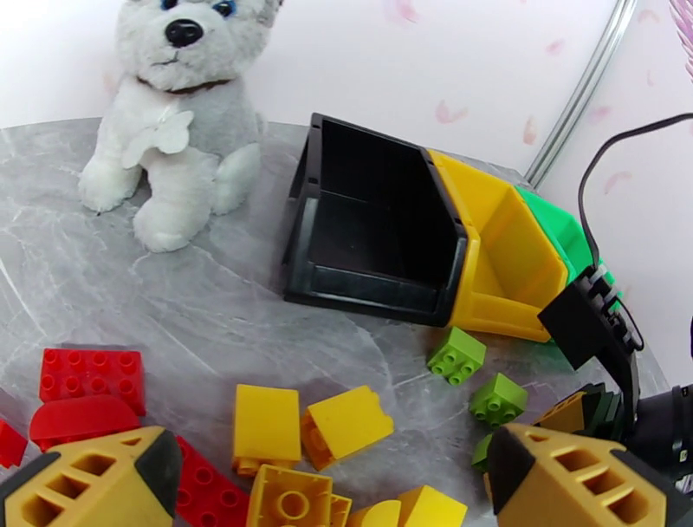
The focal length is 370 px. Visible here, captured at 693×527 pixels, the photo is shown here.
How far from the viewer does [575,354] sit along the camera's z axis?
0.526ft

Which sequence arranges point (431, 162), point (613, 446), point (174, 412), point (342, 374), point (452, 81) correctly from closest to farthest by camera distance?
point (613, 446), point (174, 412), point (342, 374), point (431, 162), point (452, 81)

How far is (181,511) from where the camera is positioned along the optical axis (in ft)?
0.41

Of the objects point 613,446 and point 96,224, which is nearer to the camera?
point 613,446

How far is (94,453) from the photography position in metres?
0.07

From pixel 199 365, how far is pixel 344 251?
6.27 inches

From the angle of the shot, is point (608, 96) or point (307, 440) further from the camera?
point (608, 96)

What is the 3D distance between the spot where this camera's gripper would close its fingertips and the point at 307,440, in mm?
107

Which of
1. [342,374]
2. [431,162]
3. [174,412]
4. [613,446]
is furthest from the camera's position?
[431,162]

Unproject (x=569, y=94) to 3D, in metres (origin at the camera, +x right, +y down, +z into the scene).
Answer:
(0.489, -0.371, 0.563)

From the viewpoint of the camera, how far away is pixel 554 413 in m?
0.21

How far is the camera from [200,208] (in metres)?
0.24

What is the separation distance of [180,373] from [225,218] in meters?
0.15

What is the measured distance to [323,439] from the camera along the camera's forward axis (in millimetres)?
166

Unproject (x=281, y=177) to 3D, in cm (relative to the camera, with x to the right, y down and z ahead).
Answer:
(-5.7, -9.7, 36.5)

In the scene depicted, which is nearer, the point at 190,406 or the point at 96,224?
the point at 190,406

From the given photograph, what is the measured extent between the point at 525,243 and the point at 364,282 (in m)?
0.20

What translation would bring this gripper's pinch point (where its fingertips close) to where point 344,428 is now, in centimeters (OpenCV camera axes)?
(0.2, 3.1, 8.3)

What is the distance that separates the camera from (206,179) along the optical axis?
0.779 ft

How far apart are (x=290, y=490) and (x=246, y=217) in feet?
0.75

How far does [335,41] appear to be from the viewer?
1.290 feet

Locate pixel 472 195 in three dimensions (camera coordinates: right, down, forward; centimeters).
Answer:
(15.0, -8.3, 37.4)

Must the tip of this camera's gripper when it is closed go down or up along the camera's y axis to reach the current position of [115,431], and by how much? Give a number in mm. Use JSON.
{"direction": "down", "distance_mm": 26}

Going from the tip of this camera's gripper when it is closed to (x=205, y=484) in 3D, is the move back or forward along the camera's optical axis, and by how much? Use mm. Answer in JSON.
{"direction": "forward", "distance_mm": 48}

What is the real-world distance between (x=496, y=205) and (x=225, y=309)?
1.029ft

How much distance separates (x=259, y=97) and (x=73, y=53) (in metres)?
0.26

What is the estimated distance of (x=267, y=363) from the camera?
22.0 cm
